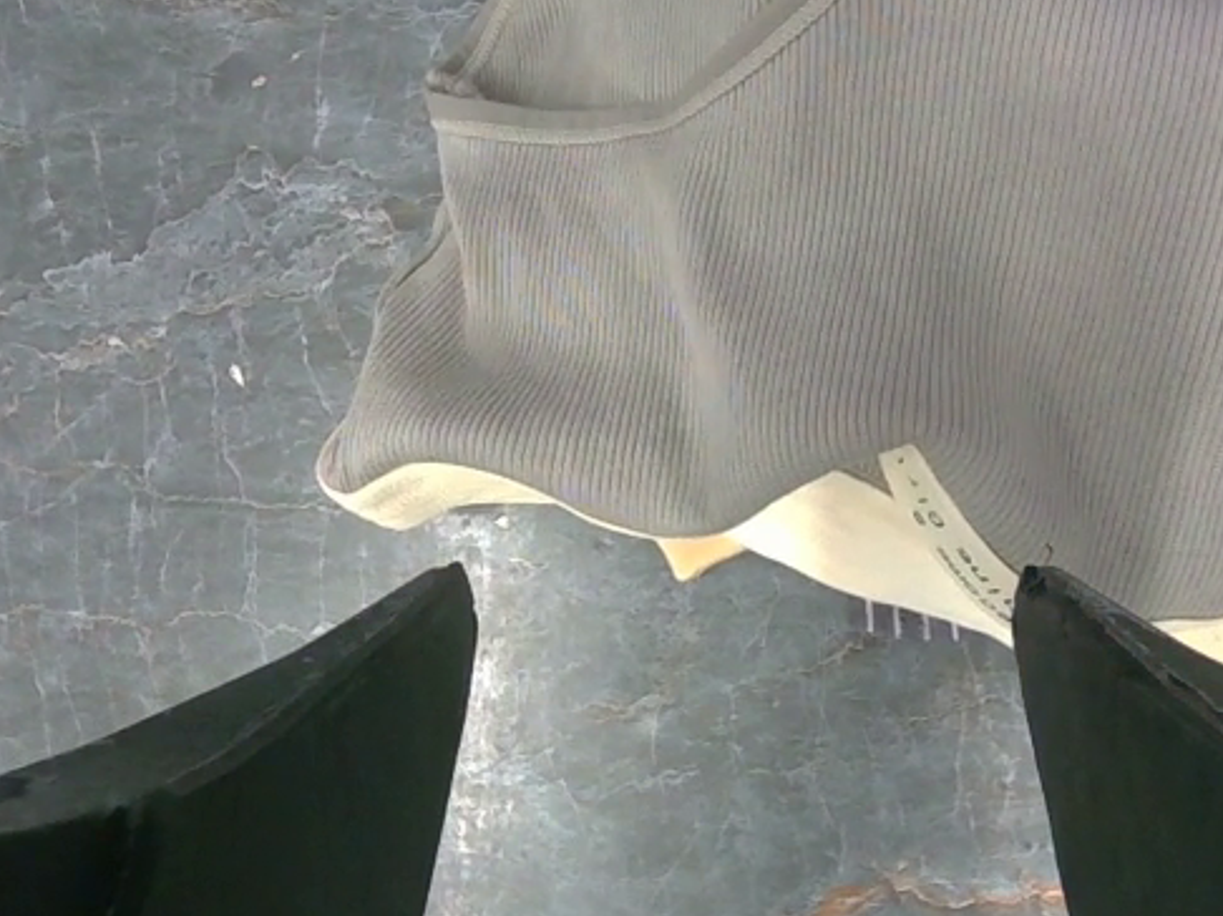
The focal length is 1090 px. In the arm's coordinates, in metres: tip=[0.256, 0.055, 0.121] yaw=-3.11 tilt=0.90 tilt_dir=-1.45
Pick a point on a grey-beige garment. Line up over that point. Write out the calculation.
Grey-beige garment: pixel (1148, 230)
Going straight down, the gripper lands at: (794, 547)
Offset right in the image ≈ 0.063 m
Offset up in the image ≈ 0.056 m
Image right, in the arm's axes = (cos(yaw), sin(yaw)) = (cos(-3.11), sin(-3.11)) = (-1.000, -0.032)
Image up, in the arm's axes = (-sin(yaw), cos(yaw)) = (0.032, -1.000)
Move = offset right · image right + offset up · image up = 0.063 · (-1.000, -0.032) + 0.056 · (0.032, -1.000) = (-0.061, -0.058) m
Goal = tip + move = (0.256, 0.055) + (-0.061, -0.058) = (0.195, -0.003) m
Length of the move = √((-0.061)² + (-0.058)²) = 0.084 m
Lined up to begin with (within 0.02 m)? 0.084 ≥ 0.02, so no
